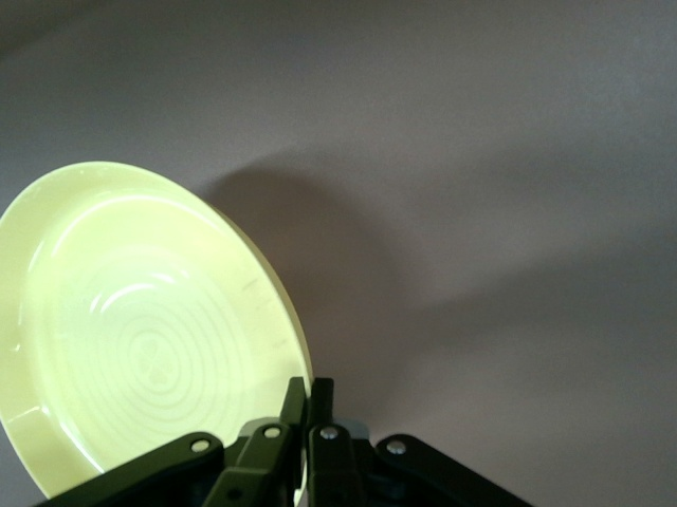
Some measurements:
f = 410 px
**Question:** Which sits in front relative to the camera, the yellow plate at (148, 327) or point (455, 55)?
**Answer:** The yellow plate at (148, 327).

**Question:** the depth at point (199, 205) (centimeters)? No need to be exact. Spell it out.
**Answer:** Sixteen centimetres.

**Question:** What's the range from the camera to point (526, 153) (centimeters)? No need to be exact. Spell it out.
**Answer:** Twenty-three centimetres.

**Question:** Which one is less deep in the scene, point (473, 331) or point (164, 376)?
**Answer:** Point (164, 376).

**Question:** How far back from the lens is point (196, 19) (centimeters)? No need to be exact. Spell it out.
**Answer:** Twenty-five centimetres.

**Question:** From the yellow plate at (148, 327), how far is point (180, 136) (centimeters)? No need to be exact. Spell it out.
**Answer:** Thirteen centimetres.

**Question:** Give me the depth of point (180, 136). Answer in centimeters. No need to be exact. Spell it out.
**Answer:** Twenty-six centimetres.

